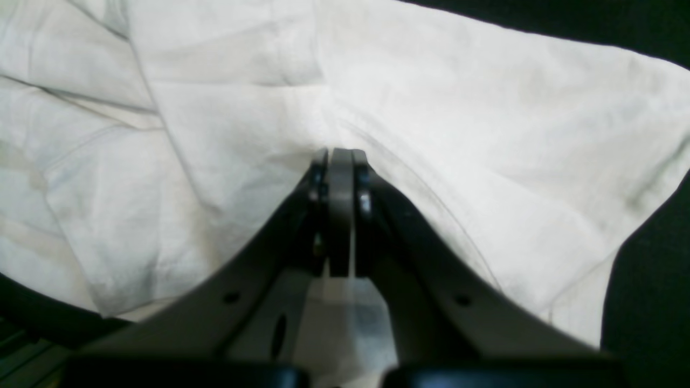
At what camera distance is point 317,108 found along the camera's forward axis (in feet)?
0.40

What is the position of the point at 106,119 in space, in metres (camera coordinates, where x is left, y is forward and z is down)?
(0.113, 0.138, -0.035)

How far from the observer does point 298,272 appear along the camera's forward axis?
3.21 inches

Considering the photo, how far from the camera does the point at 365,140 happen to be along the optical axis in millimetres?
126

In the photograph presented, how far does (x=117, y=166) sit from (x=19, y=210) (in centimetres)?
6.8

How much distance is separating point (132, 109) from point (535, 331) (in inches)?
6.75

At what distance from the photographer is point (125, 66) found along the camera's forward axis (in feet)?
0.44

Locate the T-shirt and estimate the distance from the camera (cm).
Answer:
(485, 134), 13.5 cm

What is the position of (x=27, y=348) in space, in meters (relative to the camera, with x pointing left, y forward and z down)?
(0.175, 0.159, 0.085)

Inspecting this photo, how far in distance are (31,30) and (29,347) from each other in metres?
0.17

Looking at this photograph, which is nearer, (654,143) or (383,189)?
(383,189)

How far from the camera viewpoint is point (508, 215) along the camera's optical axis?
0.13 m

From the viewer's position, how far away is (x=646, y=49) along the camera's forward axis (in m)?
0.13

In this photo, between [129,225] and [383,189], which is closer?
[383,189]

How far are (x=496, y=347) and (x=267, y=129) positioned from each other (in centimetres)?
10.7

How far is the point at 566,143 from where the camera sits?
0.14 m

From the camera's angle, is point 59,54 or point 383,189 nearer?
point 383,189

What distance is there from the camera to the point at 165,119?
11.9 centimetres
